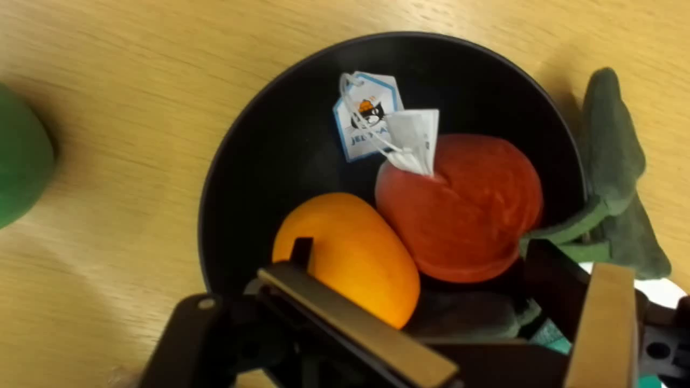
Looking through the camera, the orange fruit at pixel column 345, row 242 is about 16 centimeters away.
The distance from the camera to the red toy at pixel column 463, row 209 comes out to 17 centimeters.
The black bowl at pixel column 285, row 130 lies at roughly 20 centimeters from the camera.
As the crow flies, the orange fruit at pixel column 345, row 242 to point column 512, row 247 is 7 centimeters.
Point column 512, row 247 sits 17 centimeters from the camera.
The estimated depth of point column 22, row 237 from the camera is 22 centimeters.
